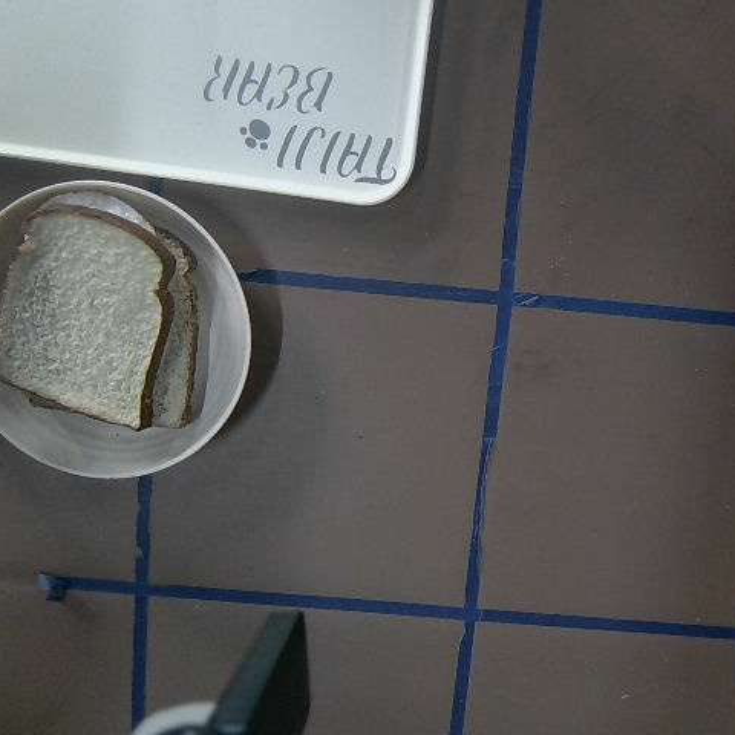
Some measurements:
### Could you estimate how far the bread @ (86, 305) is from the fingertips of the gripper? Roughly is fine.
about 40 cm

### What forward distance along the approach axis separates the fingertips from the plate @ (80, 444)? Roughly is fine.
about 34 cm

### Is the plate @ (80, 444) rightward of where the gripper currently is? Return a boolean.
false

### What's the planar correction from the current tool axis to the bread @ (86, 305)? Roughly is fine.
25 cm to the left / 7 cm up

